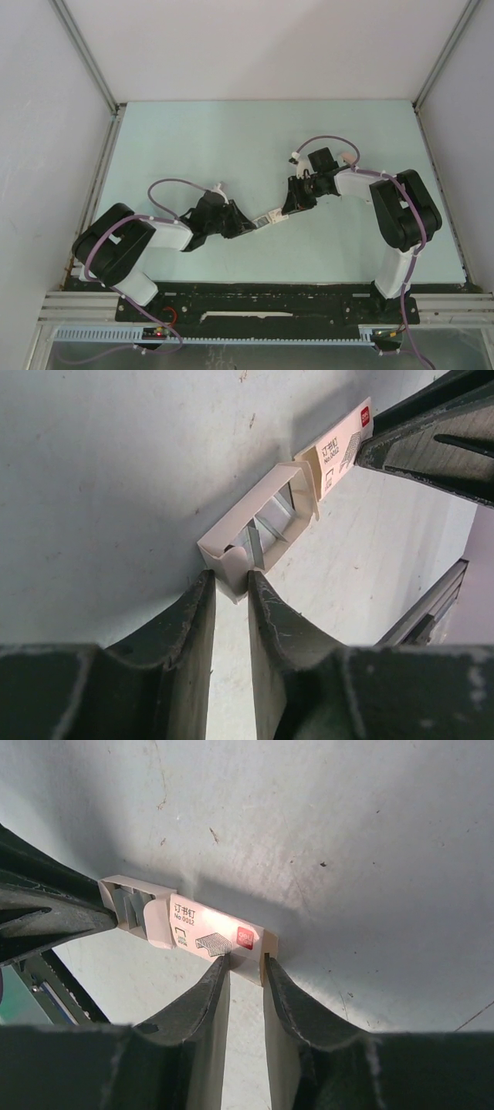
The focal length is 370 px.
The printed sleeve at (339, 454) is positioned to the gripper's right.
The axial distance from the jaws to the printed sleeve at (339, 454) is 6.0 centimeters.
